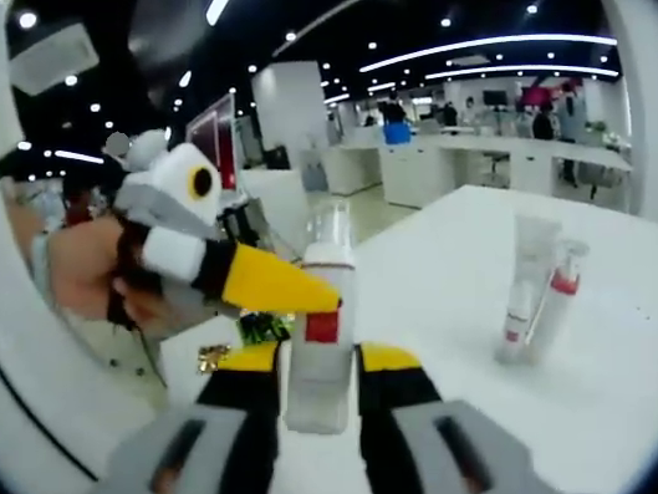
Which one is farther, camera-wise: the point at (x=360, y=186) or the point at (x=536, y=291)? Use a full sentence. Of the point at (x=360, y=186) and the point at (x=536, y=291), the one with the larger depth is the point at (x=360, y=186).
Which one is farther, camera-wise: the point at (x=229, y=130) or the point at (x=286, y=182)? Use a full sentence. Of the point at (x=229, y=130) and the point at (x=286, y=182), the one with the larger depth is the point at (x=286, y=182).
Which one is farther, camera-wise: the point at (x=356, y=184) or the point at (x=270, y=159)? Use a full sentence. Of the point at (x=356, y=184) and the point at (x=270, y=159), the one with the larger depth is the point at (x=270, y=159).
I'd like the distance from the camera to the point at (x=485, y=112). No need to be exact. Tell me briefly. The scene depth at the point at (x=485, y=112) is 4.1 m.
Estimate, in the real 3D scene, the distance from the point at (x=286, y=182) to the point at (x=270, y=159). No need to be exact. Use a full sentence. The Euclidean distance from the point at (x=286, y=182) to the point at (x=270, y=159) measures 2.9 m.
